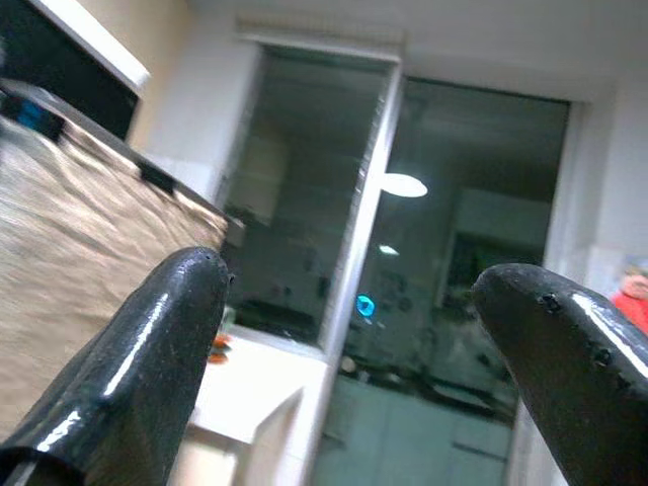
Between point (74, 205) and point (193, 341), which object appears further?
point (74, 205)

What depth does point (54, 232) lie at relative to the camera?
0.311m

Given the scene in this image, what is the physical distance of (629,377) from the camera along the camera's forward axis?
0.060 metres

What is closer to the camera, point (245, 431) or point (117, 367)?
point (117, 367)

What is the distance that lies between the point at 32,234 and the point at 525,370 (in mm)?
337

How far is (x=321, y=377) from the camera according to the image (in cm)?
111.6

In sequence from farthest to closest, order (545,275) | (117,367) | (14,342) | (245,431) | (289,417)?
1. (289,417)
2. (245,431)
3. (14,342)
4. (545,275)
5. (117,367)

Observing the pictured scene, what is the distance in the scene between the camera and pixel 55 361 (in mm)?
325

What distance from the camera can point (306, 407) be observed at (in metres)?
1.099

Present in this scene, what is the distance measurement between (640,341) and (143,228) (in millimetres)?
408

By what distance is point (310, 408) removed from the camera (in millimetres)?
1096

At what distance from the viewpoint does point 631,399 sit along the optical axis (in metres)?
0.060

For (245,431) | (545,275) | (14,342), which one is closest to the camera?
(545,275)

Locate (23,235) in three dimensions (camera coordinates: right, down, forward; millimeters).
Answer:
(-217, -3, 296)

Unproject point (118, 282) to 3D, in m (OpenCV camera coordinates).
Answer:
(-0.191, 0.041, 0.381)

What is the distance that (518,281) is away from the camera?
0.275 ft

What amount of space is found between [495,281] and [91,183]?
1.110ft

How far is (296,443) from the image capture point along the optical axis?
1068mm

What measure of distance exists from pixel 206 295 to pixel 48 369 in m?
0.319

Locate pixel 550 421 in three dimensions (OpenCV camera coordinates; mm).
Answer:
(42, 34, 76)

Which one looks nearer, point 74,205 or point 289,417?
point 74,205
